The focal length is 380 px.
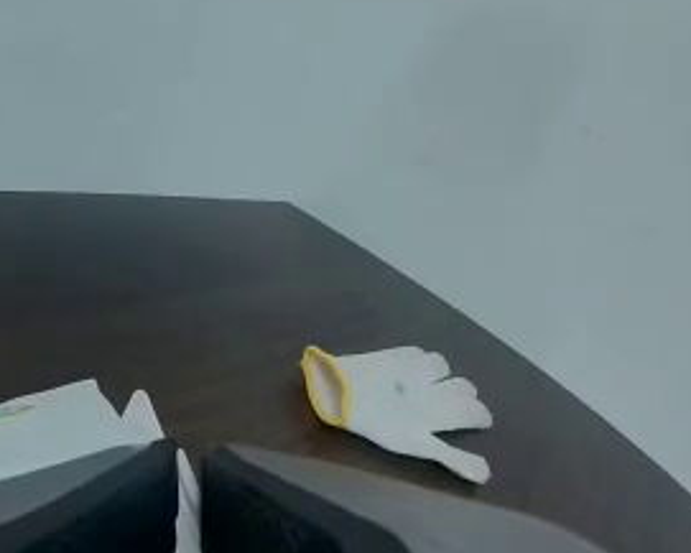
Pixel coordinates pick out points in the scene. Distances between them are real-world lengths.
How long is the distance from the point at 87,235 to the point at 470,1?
745 millimetres

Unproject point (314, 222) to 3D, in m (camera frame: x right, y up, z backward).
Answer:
(-0.060, 0.110, -0.813)

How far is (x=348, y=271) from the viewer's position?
0.633 m

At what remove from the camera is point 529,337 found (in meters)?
0.649

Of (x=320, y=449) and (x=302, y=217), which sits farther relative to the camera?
(x=302, y=217)

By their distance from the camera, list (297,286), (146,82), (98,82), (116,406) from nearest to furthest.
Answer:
1. (116,406)
2. (297,286)
3. (98,82)
4. (146,82)

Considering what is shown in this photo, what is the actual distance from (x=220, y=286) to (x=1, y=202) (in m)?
0.315

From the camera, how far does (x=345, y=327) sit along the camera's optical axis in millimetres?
464

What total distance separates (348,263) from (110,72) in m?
0.913

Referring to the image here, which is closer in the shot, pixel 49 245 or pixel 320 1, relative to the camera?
pixel 49 245

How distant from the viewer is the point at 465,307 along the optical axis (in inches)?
27.56

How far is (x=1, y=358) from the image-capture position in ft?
0.625

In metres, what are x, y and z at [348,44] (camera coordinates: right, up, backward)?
(0.035, 0.489, -0.778)

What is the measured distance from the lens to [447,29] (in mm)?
667

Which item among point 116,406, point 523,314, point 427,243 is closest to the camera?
point 116,406

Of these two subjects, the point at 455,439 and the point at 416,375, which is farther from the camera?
the point at 416,375

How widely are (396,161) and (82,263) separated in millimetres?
593

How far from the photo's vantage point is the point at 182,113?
3.585 feet

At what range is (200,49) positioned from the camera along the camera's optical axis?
104.1 centimetres

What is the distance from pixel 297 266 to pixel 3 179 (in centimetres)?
93.7

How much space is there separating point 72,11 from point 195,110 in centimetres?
47.3

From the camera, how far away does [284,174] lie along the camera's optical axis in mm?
900

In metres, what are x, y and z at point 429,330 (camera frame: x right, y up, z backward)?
(0.117, -0.073, -0.568)
